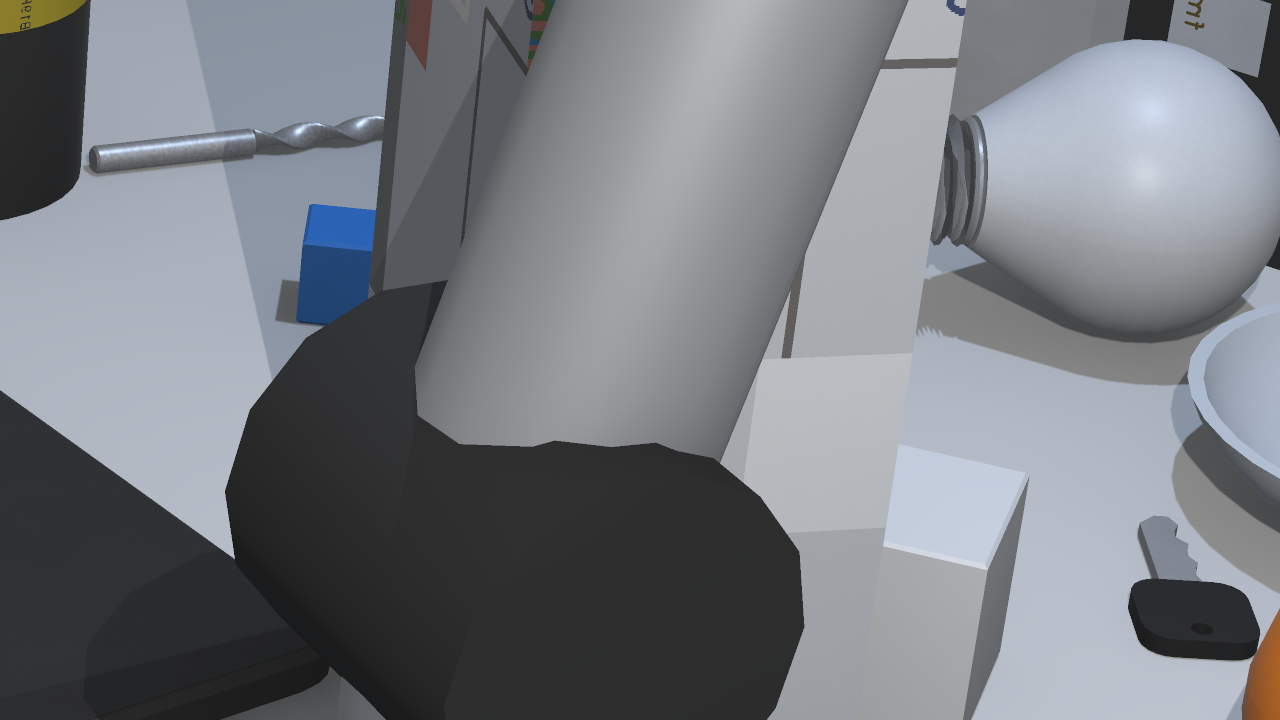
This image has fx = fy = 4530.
Distance from the bulb at (1119,187) to the key at (1187,603), in m? 0.101 m
Distance from the block at (334,262) to pixel (197,562), in m? 0.110 m
Distance from pixel (380,277) to pixel (940,296), in m? 0.214 m
Distance from pixel (614,251) to pixel (109,124), in m? 0.385 m
